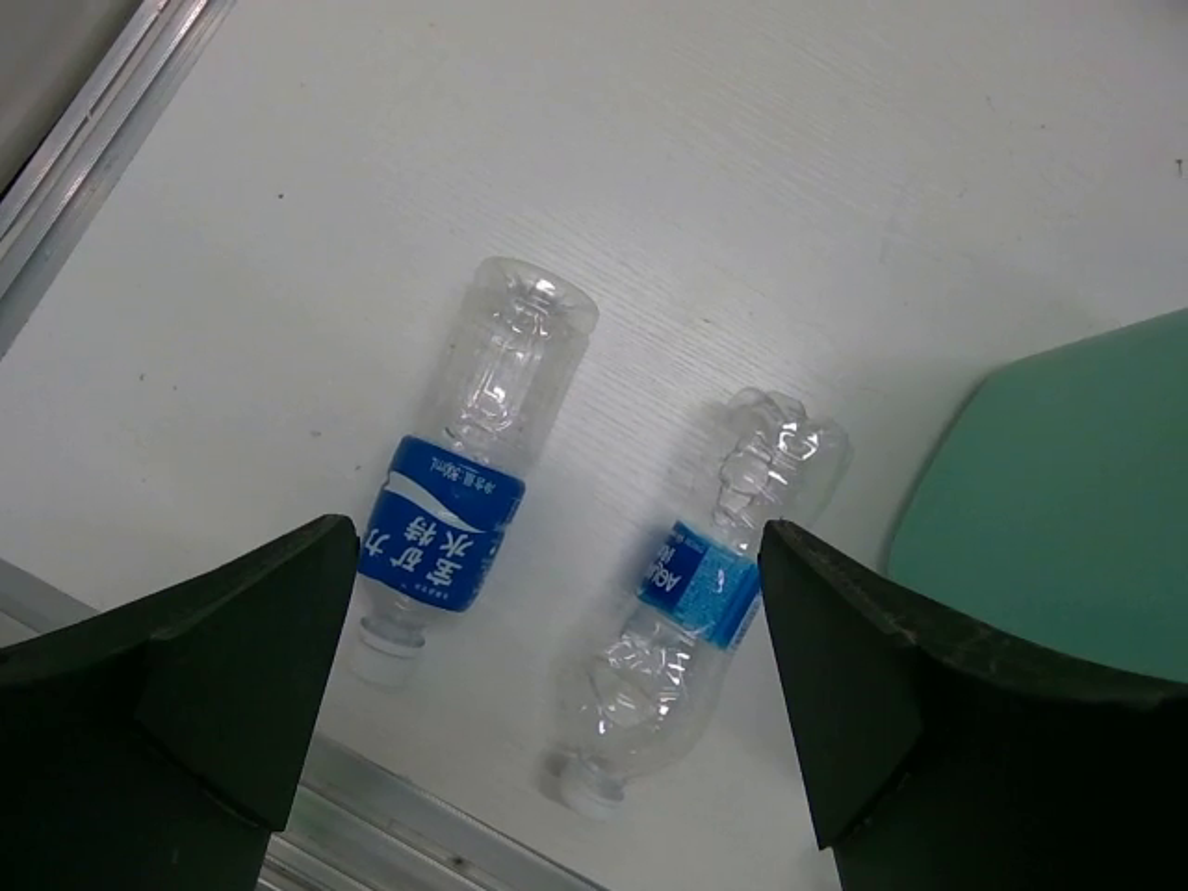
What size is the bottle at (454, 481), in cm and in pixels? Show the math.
Real size ≈ 23.4 cm
Edges: (369, 680), (546, 272)
Size in the image = √((546 - 369)² + (680 - 272)²) = 445 px
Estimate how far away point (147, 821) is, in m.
0.08
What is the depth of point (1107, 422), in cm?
27.4
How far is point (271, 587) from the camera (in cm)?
11.1
